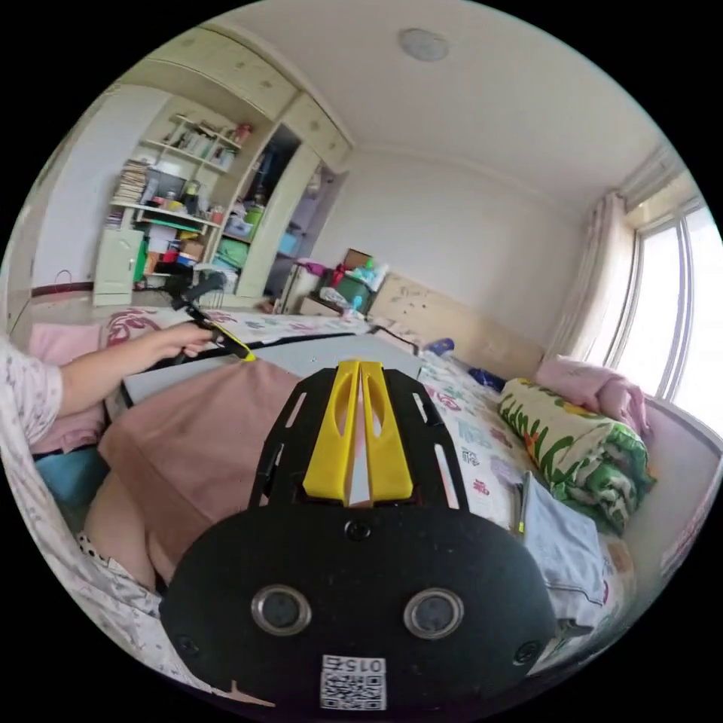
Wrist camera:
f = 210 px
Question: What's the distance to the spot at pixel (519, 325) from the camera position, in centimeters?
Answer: Around 275.2 cm.

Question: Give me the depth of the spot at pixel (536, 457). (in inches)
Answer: Around 32.4 in.

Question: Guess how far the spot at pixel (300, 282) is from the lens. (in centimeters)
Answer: Around 320.2 cm.

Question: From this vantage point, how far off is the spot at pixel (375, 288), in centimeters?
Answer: Around 328.4 cm.

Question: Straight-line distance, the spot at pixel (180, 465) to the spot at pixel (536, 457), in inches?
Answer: Around 53.4 in.

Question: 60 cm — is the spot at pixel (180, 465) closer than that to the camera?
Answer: Yep.

